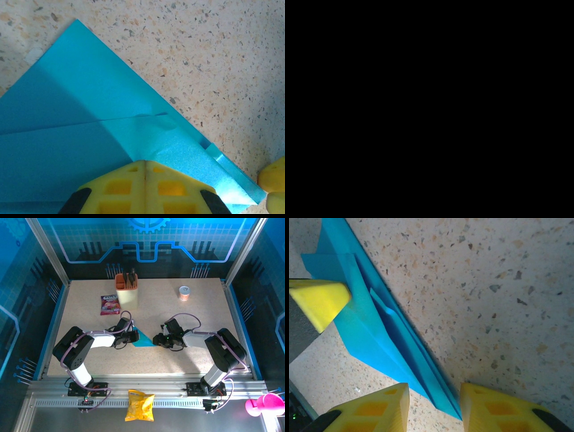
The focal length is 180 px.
Question: Is the gap between the fingertips and the paper near column 369, row 338 smaller than 0.2 m?
Answer: Yes.

